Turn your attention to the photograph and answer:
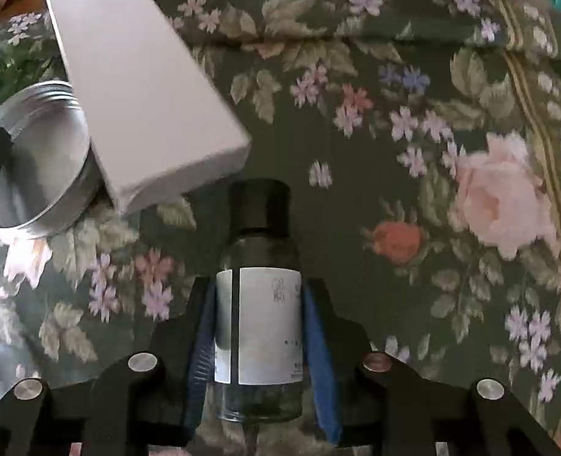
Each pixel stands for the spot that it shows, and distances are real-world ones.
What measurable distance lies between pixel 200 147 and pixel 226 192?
0.086 ft

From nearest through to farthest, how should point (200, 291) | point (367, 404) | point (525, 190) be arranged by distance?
point (367, 404) < point (200, 291) < point (525, 190)

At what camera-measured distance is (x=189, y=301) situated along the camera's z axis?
10.5cm

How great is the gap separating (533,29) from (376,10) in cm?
9.9

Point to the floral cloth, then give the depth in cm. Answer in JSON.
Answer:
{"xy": [418, 161], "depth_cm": 14.0}

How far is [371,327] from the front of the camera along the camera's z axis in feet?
0.405

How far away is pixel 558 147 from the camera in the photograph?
141 mm

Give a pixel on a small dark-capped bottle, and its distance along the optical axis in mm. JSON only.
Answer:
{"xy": [259, 314], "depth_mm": 106}

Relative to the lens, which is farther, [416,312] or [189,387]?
[416,312]

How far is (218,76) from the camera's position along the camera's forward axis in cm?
15.4

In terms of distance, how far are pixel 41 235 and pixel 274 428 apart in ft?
0.381

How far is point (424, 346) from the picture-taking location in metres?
0.120

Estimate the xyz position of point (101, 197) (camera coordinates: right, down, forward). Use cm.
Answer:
(-7.3, -1.2, 14.1)

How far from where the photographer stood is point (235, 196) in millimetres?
120

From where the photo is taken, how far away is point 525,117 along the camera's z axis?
0.477ft

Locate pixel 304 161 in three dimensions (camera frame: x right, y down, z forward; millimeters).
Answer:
(9, -25, 141)

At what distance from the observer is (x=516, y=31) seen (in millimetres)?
158

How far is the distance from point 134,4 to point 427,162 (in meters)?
0.142

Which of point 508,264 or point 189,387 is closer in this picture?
point 189,387
